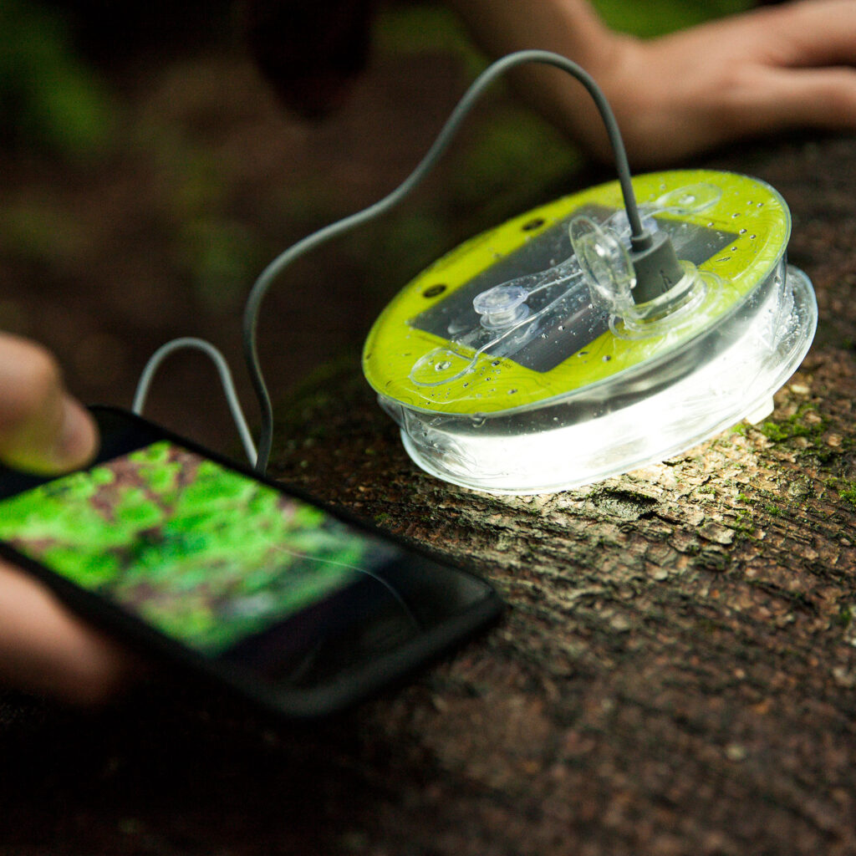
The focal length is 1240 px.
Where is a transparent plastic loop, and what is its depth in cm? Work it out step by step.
Pixel: (603, 264)
Edge pixels: (579, 216), (626, 311)
Size in pixels = √((626 − 579)² + (311 − 216)²) = 106 px
True size ≈ 3.1 cm
Distance from the camera = focal length × true size / size in pixels = 1240 × 3.1 / 106 = 36.3 cm
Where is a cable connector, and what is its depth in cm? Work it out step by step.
Pixel: (654, 265)
Edge pixels: (654, 232), (654, 298)
Size in pixels = 298 − 232 = 66 px
True size ≈ 1.9 cm
Distance from the camera = focal length × true size / size in pixels = 1240 × 1.9 / 66 = 35.7 cm
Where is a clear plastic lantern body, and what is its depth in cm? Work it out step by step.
Pixel: (583, 342)
Edge pixels: (384, 406), (795, 270)
Size in pixels = √((795 − 384)² + (406 − 270)²) = 433 px
True size ≈ 12.7 cm
Distance from the camera = focal length × true size / size in pixels = 1240 × 12.7 / 433 = 36.4 cm
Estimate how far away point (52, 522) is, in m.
0.37
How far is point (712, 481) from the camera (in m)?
0.36
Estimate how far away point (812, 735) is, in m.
0.29
